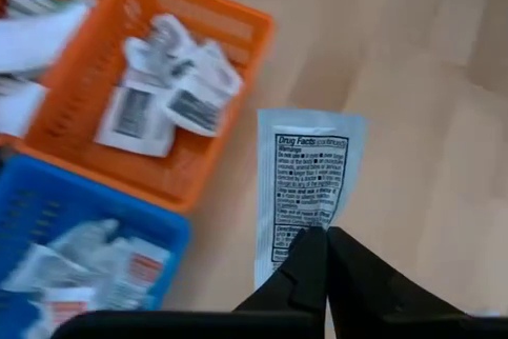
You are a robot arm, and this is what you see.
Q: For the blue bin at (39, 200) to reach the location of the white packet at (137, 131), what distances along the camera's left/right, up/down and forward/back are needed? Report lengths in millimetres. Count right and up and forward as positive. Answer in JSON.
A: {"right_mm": 47, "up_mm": 50, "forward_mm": 37}
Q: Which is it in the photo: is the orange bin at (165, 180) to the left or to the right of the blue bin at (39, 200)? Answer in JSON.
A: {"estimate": "right"}
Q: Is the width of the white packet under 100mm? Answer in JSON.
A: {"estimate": true}
